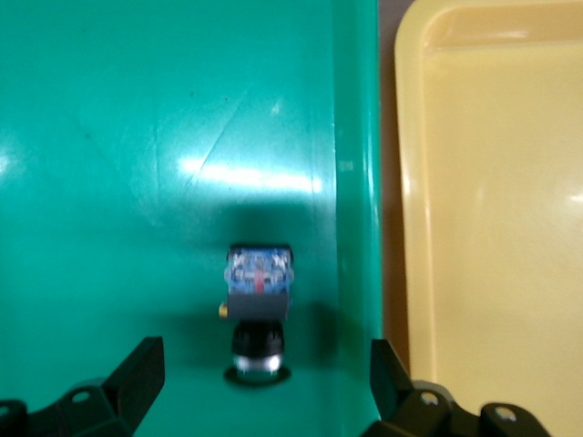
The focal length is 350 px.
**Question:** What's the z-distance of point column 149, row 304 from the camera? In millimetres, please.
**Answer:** 211 mm

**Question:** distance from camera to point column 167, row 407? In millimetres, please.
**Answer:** 216 mm

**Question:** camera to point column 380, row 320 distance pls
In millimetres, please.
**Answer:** 194 mm

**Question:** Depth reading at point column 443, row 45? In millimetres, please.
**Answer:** 207 mm

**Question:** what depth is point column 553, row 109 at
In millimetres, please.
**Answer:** 217 mm

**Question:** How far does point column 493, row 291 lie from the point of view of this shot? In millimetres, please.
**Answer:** 221 mm

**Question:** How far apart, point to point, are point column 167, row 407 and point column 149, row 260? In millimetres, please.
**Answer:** 92 mm

